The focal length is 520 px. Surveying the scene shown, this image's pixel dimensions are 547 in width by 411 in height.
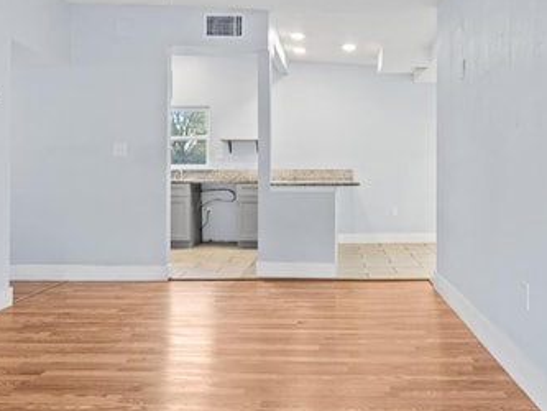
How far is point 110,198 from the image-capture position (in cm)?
488

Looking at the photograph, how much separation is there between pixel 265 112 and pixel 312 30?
1.27 metres

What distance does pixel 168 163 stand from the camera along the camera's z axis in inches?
191

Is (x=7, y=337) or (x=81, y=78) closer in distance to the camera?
(x=7, y=337)

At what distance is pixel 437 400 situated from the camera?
225 centimetres

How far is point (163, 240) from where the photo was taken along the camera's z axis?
488 cm

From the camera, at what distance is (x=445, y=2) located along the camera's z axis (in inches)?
155

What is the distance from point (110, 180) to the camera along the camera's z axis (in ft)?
16.0

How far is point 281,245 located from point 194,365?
2.29 metres

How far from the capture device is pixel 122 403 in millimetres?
2322

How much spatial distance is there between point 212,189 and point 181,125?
1.09m

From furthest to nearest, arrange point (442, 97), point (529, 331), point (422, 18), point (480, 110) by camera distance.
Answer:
point (422, 18) > point (442, 97) > point (480, 110) > point (529, 331)

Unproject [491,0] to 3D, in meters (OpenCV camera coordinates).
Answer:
(1.23, -1.15, 2.78)

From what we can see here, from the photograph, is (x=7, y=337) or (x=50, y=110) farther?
(x=50, y=110)

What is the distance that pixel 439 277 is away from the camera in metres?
4.18

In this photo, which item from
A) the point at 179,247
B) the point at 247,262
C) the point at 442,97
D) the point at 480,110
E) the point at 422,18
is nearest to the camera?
the point at 480,110

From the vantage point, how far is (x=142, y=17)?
479 centimetres

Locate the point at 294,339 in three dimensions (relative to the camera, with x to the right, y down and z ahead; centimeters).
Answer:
(13, 78, 313)

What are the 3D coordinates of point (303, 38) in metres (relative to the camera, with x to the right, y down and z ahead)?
(0.35, -1.92, 5.85)

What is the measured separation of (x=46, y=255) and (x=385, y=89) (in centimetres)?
485

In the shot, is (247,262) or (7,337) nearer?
(7,337)

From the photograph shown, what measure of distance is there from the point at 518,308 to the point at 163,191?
3.29 meters

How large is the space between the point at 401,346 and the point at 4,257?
2877 mm
